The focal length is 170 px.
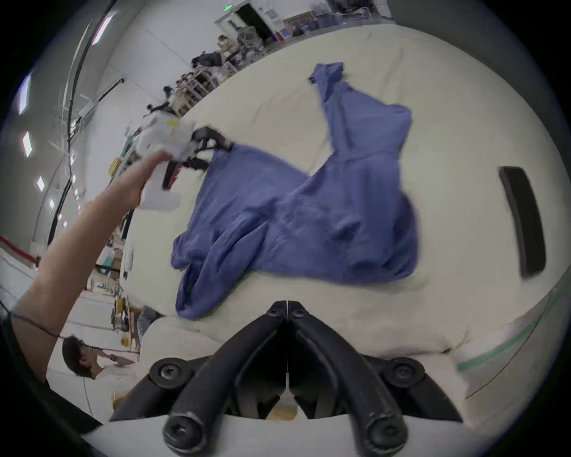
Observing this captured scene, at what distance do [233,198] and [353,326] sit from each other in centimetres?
27.2

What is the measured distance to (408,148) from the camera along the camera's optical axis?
176mm

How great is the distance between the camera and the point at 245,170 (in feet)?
1.03

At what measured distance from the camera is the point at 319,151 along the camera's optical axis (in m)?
0.24

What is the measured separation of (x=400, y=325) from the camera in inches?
5.09

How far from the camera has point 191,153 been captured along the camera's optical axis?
1.011ft

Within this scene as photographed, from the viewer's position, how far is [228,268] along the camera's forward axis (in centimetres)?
24.0

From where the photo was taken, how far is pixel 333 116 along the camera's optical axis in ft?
0.82

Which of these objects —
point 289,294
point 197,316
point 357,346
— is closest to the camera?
point 357,346

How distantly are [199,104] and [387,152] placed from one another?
1392mm

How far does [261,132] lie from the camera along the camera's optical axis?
0.34m

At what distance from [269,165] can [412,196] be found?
0.753ft

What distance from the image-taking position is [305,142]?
0.27 metres

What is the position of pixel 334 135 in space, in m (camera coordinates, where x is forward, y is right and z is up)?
(0.238, 0.078, 0.149)

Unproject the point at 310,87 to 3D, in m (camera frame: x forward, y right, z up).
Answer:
(0.324, 0.063, 0.353)

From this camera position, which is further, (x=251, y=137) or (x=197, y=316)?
(x=251, y=137)

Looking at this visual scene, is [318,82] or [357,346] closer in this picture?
[357,346]

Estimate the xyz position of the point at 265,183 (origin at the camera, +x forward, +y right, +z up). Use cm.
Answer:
(27.4, -3.3, 7.5)

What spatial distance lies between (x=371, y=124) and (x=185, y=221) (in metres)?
0.44

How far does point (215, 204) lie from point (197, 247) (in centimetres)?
9.7

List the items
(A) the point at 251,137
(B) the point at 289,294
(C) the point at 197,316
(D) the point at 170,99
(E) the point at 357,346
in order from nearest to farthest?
(E) the point at 357,346 → (B) the point at 289,294 → (C) the point at 197,316 → (A) the point at 251,137 → (D) the point at 170,99

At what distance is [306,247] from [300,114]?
0.28 metres

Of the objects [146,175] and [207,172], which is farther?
[207,172]
